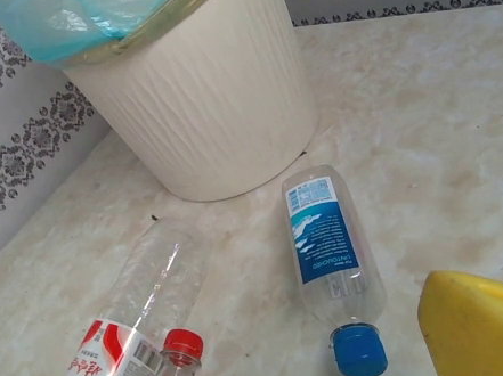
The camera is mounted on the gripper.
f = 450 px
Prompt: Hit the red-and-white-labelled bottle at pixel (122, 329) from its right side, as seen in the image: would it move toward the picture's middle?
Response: no

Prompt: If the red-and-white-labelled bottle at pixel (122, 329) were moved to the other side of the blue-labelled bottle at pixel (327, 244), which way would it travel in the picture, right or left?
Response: right

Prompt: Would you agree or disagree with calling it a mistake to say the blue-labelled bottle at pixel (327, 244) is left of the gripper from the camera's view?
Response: agree

